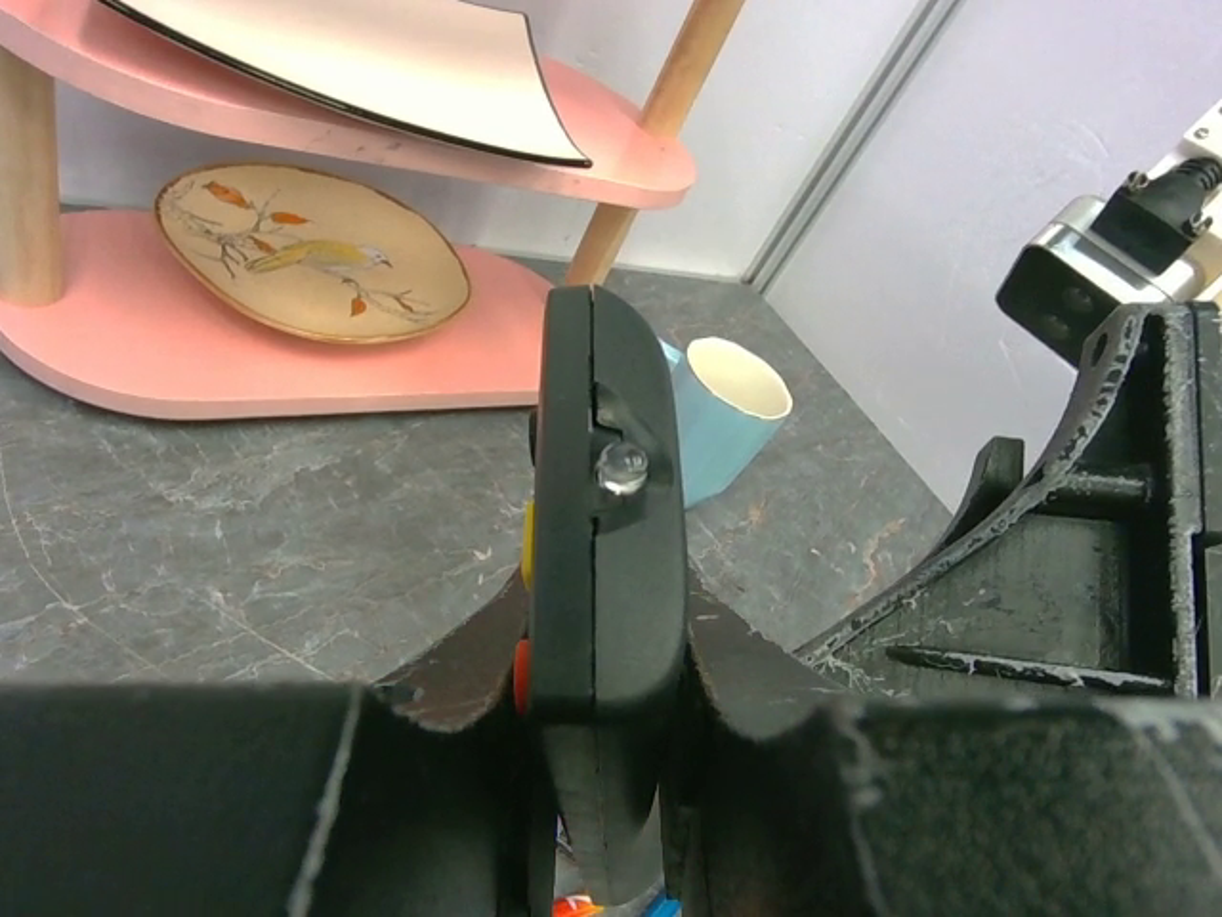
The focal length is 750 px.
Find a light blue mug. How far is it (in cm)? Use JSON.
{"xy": [757, 405], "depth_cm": 53.2}
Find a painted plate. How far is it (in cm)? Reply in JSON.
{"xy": [312, 253], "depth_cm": 51.7}
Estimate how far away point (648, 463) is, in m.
0.08
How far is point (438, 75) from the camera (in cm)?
38.5
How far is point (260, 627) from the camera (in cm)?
36.1
